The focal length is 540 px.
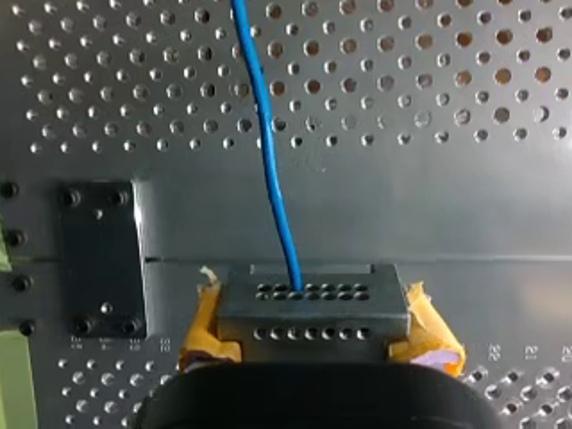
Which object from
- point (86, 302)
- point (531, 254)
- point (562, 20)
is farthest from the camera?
point (86, 302)

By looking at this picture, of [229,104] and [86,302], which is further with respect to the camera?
[86,302]

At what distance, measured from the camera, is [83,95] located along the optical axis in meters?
0.323

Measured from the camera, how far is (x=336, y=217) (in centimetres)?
30.9

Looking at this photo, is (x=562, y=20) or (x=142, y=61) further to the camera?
(x=142, y=61)

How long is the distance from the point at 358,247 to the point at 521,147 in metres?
0.103

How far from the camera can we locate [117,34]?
1.024 feet

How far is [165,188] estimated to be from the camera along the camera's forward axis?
12.72 inches

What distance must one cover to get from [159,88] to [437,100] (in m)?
0.155

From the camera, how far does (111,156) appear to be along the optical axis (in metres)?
0.325

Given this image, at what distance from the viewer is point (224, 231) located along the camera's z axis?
322mm

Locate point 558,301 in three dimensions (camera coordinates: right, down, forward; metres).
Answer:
(0.152, 0.048, 0.295)

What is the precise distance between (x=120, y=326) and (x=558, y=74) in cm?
28.8

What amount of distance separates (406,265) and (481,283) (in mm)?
43

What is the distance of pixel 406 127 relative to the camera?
294 mm

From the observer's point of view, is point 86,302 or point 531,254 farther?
point 86,302

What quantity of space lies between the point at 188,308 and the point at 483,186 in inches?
7.41

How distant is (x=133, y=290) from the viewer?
33.3 centimetres

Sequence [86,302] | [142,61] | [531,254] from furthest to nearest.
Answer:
[86,302], [142,61], [531,254]

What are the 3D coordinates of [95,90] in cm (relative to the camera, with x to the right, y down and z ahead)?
(-11.0, -7.2, 32.0)

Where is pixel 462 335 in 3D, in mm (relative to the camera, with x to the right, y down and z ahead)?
(102, 70, 308)

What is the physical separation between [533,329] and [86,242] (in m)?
0.268

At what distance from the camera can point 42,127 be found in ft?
1.080
